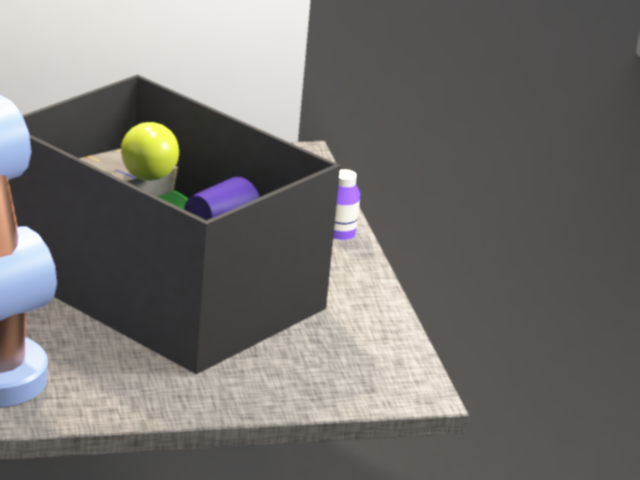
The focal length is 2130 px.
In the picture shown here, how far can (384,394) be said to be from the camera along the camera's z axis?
275.1 cm

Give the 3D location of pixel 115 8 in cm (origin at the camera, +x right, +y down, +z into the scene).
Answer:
(-33.1, -37.5, 345.4)

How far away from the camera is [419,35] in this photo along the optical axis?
18.281 feet

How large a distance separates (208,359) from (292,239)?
195 millimetres

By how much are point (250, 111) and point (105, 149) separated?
598 millimetres

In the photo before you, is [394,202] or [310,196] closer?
[310,196]

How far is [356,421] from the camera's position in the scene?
269.1 centimetres

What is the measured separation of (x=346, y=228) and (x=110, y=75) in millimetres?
607

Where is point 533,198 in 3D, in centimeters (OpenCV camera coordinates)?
(47.8, -9.3, 477.5)

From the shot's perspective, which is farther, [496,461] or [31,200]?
[496,461]

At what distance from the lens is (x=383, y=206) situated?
4676 mm

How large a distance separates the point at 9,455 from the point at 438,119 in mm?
2657

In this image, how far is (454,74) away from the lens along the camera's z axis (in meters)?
5.362

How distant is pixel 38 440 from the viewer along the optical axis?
2596 mm

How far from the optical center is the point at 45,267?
2.620m

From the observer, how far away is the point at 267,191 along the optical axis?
9.618ft

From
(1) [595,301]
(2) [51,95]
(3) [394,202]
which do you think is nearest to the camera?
(2) [51,95]

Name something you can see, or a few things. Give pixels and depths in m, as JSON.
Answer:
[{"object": "bottle", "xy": [346, 206], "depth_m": 3.093}]
